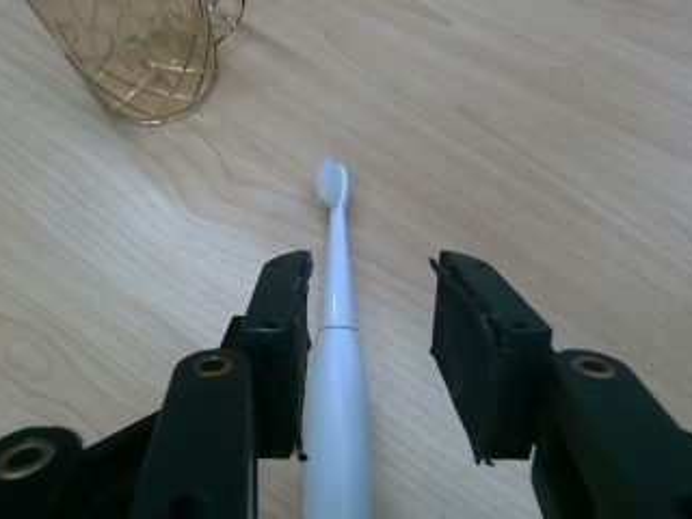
> Estimate the real-world distance between the toothbrush seen at column 338, row 357 and the cup seen at column 145, row 55. Answer in a sentence.
The distance is about 159 millimeters.
> The surface at column 440, row 483 and the surface at column 379, row 258: distance? Tell me briefly.
Just about 97 millimeters.
> depth of the cup seen at column 145, row 55
Tell me briefly.
Close to 208 millimeters.
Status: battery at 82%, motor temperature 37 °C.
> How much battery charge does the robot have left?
The battery is at 82%.
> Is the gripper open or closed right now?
The gripper is open.
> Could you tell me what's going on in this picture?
A white toothbrush lies on a light wood-grain surface between two black gripper jaws, with a gold-coloured, cup-like object with a wire pattern near the top left.
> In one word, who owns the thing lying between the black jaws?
Unknown
